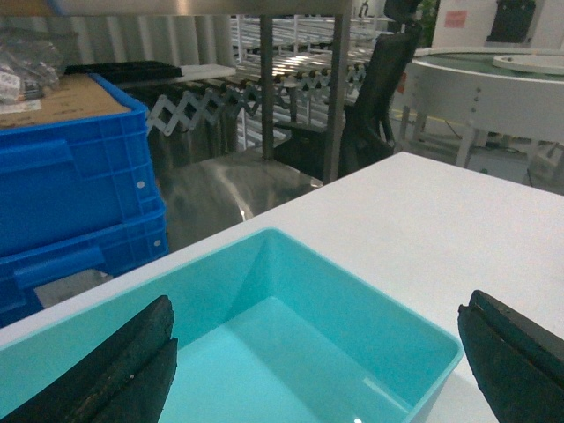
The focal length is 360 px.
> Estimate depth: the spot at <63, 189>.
46.7 centimetres from the camera.
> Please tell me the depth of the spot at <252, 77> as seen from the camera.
Close to 171.2 centimetres.
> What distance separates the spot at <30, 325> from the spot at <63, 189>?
About 17.2 centimetres apart.
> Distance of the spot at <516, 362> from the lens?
Maybe 8.0 centimetres.
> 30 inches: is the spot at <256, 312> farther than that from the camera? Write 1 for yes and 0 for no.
0
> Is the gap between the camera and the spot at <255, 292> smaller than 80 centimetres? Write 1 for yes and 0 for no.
1
